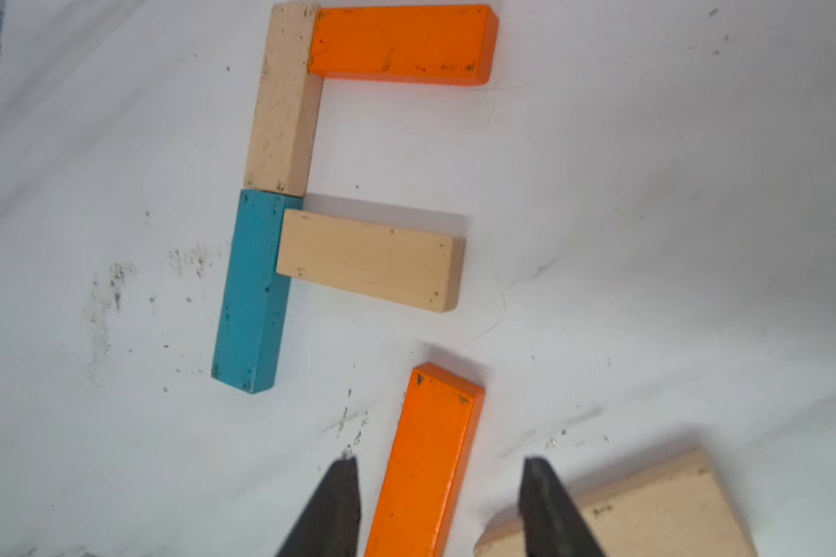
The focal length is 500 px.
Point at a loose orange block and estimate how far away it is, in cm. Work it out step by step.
Position in the image: (421, 492)
Opposite edges: (382, 487), (455, 507)
Apparent size = sqrt((455 - 382)^2 + (507 - 487)^2) = 76 px
True size ≈ 3.1 cm
Depth = focal length * true size / apparent size = 500 * 3.1 / 76 = 20.4 cm
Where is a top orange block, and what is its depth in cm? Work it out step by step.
Position in the image: (402, 43)
Opposite edges: (401, 82), (405, 6)
Apparent size = sqrt((405 - 401)^2 + (82 - 6)^2) = 76 px
True size ≈ 3.1 cm
Depth = focal length * true size / apparent size = 500 * 3.1 / 76 = 20.4 cm
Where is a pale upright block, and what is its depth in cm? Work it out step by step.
Position in the image: (285, 99)
Opposite edges: (258, 91), (319, 101)
Apparent size = sqrt((319 - 258)^2 + (101 - 91)^2) = 62 px
True size ≈ 3.2 cm
Depth = focal length * true size / apparent size = 500 * 3.2 / 62 = 25.8 cm
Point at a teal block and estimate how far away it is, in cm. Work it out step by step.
Position in the image: (251, 294)
Opposite edges: (225, 287), (288, 297)
Apparent size = sqrt((288 - 225)^2 + (297 - 287)^2) = 64 px
True size ≈ 3.2 cm
Depth = focal length * true size / apparent size = 500 * 3.2 / 64 = 25.0 cm
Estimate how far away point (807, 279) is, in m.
0.161
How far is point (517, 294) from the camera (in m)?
0.202
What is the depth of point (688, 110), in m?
0.181
